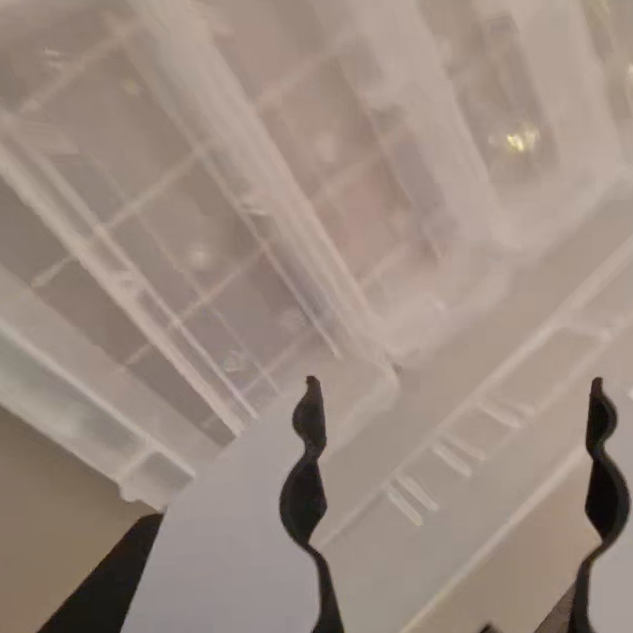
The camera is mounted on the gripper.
I need to know if the point at x=306, y=226 is closer than 10 cm to the camera. Yes or no? Answer: no
does the camera sit more than 40 cm from the point at x=160, y=415
Yes or no? Answer: no
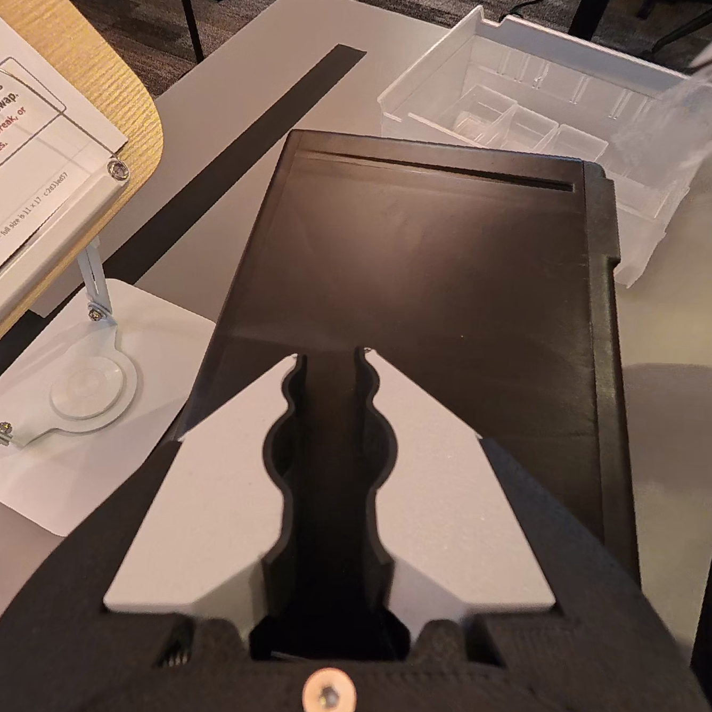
I need to know if the point at x=549, y=311 is closer than 30 cm to the camera. Yes or no? Answer: yes
does the camera sit more than 130 cm from the point at x=455, y=13
Yes or no? Answer: yes
